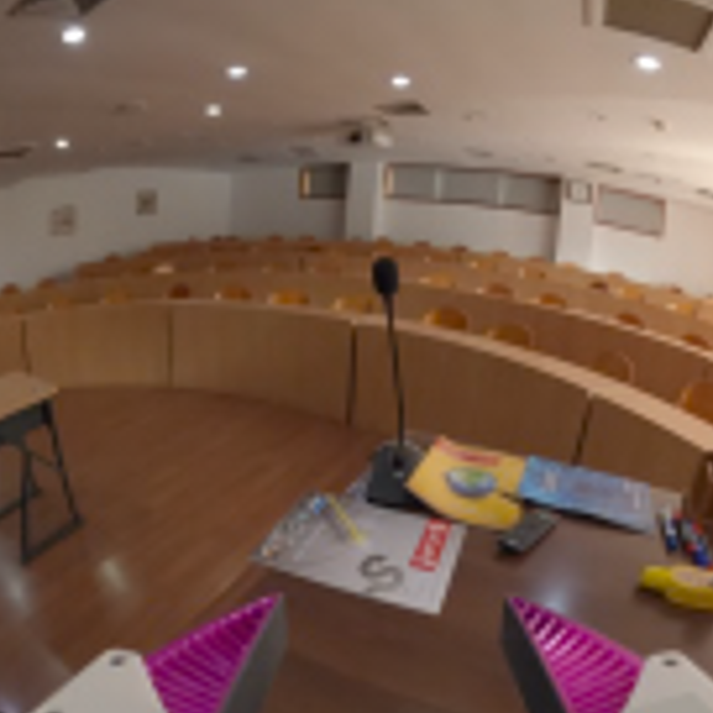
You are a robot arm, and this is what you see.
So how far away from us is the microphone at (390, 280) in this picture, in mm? That's 574mm.
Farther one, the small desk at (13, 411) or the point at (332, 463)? The point at (332, 463) is the more distant one.
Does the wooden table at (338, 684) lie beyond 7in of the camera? yep
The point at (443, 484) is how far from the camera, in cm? Somewhere near 80.1cm.
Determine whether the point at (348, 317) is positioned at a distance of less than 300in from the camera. yep
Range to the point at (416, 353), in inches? About 111.4in from the camera.
